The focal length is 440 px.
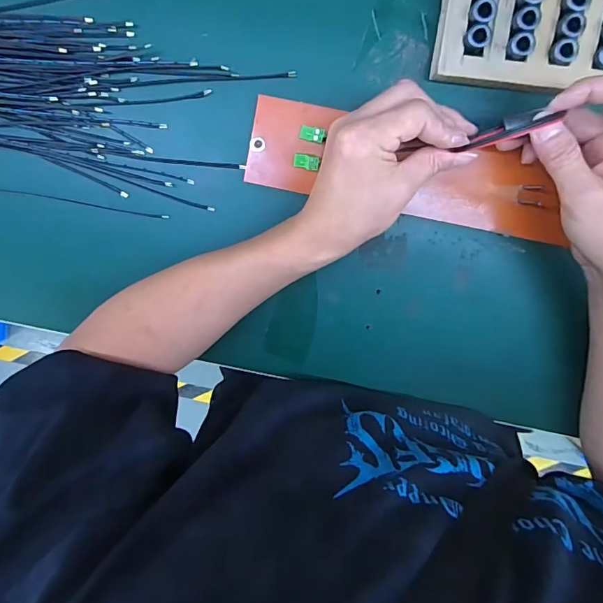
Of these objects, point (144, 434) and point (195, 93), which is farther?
point (195, 93)

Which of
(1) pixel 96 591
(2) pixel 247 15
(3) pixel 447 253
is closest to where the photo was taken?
(1) pixel 96 591

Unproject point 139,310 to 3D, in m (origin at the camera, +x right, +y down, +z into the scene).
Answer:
(-0.128, 0.006, 0.341)

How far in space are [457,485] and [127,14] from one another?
0.428 meters

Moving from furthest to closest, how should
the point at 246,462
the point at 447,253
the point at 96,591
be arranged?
the point at 447,253, the point at 246,462, the point at 96,591

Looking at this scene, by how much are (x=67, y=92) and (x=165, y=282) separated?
18.5 cm

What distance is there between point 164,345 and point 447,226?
25.8 centimetres

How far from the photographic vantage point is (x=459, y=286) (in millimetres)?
413

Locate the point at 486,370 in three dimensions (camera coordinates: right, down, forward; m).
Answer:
(0.173, 0.063, 0.436)

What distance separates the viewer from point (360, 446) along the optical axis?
12.40 inches

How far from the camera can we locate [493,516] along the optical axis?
0.278 m

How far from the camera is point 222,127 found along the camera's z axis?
362 millimetres

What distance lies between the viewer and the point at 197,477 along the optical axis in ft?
0.864

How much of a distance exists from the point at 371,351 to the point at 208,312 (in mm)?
165

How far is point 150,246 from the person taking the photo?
1.305 feet

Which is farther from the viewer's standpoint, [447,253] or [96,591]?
[447,253]

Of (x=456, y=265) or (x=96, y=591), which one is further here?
(x=456, y=265)

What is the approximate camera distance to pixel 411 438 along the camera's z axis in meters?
0.351

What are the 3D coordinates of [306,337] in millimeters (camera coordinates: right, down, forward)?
(3, 33, 417)

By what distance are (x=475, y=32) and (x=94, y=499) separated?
0.394 meters

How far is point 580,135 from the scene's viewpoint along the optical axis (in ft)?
1.049

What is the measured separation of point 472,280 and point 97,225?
34.9 centimetres

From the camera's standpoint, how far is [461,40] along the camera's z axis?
13.02 inches
